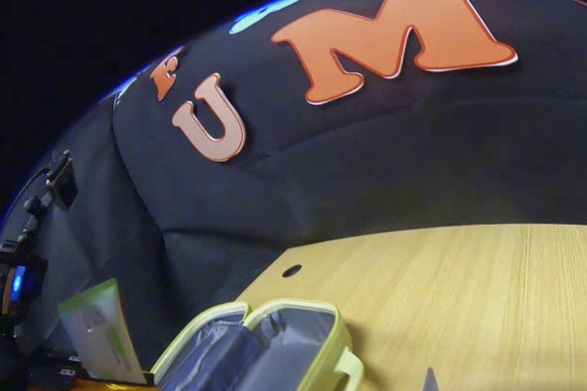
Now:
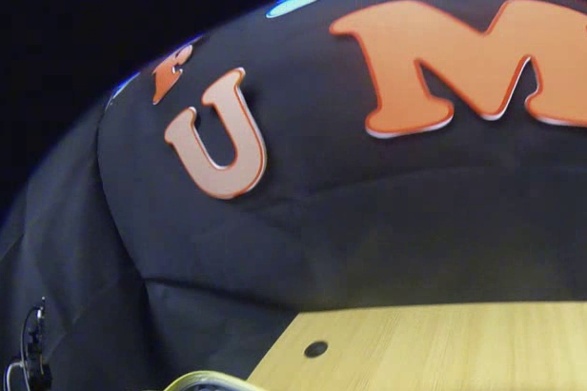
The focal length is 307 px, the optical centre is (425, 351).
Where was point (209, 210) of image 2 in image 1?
[211, 171]
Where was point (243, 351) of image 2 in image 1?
[242, 283]
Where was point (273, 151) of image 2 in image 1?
[250, 124]
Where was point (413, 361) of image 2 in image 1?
[357, 274]
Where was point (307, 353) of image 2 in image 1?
[284, 274]
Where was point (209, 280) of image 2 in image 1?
[214, 226]
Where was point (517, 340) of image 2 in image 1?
[448, 253]
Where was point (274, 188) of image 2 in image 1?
[255, 149]
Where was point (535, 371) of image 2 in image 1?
[452, 276]
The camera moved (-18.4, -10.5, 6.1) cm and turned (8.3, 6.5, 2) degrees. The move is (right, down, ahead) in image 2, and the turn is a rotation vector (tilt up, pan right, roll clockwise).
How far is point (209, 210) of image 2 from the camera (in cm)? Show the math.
Match in image 1: (211, 171)
Lens distortion: too large to triangulate
Depth ~ 44.3 cm
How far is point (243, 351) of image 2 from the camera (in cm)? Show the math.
Match in image 1: (242, 283)
Lens distortion: too large to triangulate
Depth ~ 75.0 cm
